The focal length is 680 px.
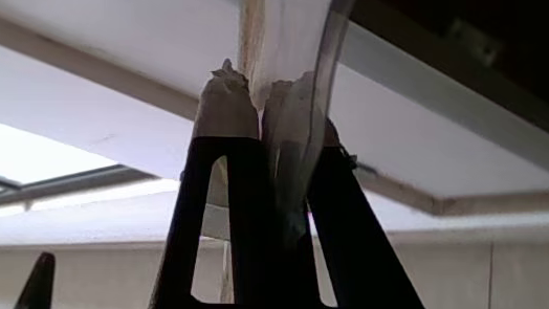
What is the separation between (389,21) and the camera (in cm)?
34.1

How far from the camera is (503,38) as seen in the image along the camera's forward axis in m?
0.404

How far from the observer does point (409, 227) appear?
1613 mm

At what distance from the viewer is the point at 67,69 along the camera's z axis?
961mm
